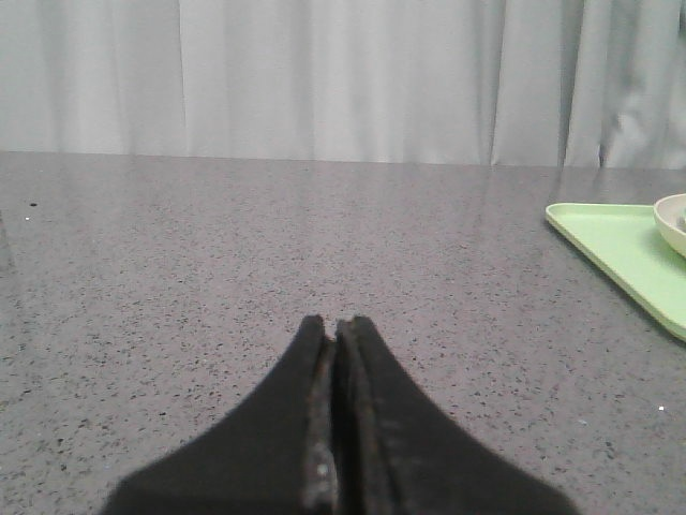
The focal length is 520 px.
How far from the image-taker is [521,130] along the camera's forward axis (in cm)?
76.0

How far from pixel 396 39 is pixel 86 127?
456 mm

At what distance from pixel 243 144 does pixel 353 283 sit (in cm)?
44.6

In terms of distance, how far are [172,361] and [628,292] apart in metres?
0.305

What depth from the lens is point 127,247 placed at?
0.441 metres

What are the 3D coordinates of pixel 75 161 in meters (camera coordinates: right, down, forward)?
(-0.369, -0.099, 0.728)

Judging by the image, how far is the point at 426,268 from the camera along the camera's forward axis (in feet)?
1.360

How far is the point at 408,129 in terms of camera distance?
76.4 centimetres

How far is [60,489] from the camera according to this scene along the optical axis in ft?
0.678

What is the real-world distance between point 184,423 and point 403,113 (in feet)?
1.956

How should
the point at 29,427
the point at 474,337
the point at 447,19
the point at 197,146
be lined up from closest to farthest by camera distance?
the point at 29,427, the point at 474,337, the point at 447,19, the point at 197,146

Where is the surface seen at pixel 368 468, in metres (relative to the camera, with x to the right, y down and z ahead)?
(0.003, 0.033, 0.075)

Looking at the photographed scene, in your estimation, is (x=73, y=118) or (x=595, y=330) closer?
(x=595, y=330)

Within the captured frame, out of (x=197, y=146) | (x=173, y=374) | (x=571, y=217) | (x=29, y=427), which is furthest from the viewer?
(x=197, y=146)

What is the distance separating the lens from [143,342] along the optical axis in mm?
305

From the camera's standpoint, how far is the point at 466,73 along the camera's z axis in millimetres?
736

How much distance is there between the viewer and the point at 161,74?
0.733 meters

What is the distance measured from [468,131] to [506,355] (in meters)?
0.519

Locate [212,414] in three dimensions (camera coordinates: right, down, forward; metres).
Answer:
(-0.062, 0.085, 0.250)

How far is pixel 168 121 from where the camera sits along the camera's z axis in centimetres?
75.6

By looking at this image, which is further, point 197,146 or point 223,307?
point 197,146

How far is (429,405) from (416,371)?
21.1 cm
